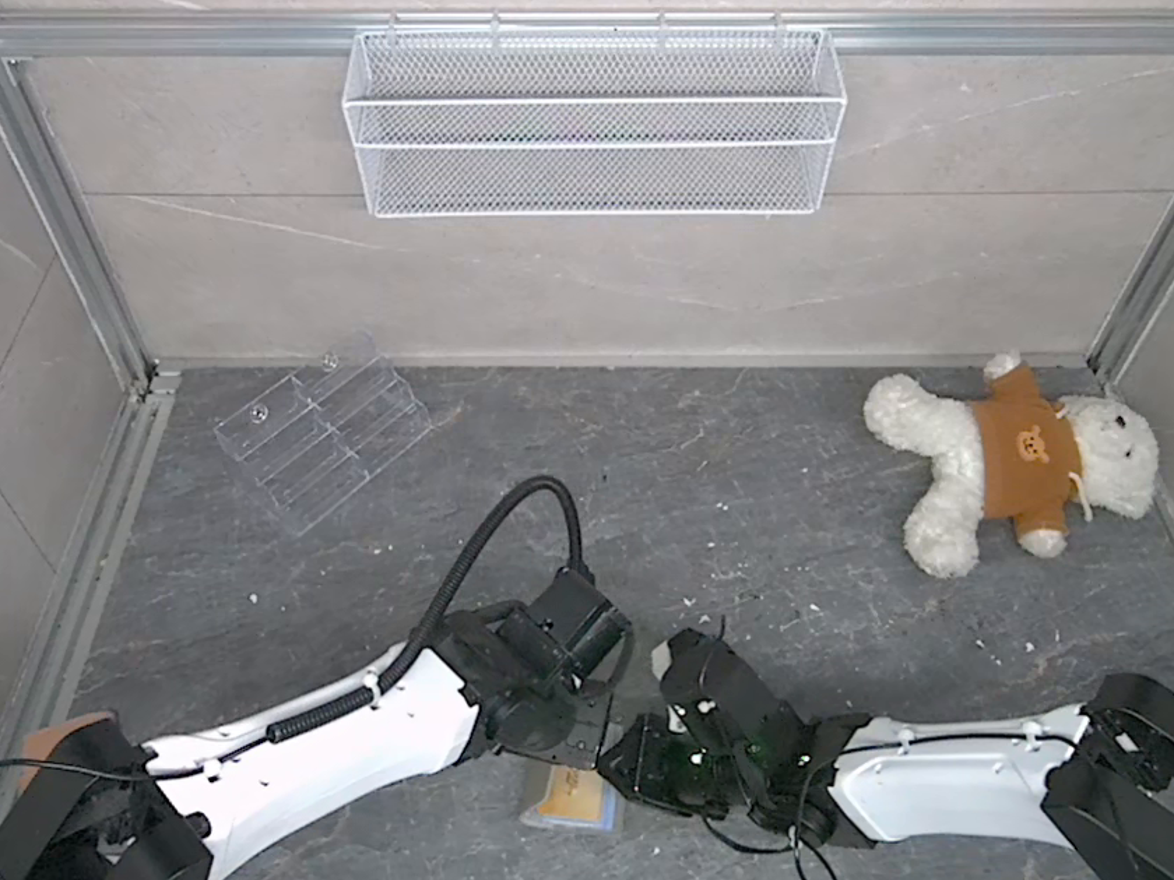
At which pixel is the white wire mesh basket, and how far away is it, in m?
(425, 140), 0.898 m
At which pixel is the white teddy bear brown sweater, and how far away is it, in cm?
(1019, 456), 104.3 cm
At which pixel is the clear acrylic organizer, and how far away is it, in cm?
(312, 443), 110.2 cm
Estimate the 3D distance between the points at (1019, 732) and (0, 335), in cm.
97.1
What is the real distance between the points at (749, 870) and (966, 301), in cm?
71.1
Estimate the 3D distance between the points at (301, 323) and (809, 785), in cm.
82.4
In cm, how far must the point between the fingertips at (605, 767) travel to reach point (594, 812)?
3.9
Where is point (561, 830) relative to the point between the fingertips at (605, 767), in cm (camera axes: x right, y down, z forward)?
-3.9, 4.9, -1.7
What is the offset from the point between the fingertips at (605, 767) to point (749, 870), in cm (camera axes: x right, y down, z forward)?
12.0, 7.7, -3.5
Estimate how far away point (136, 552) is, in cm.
106.5
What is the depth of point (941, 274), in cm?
117.7
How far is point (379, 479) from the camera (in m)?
1.125
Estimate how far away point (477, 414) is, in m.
1.189
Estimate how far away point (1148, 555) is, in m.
1.066
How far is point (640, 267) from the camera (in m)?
1.163
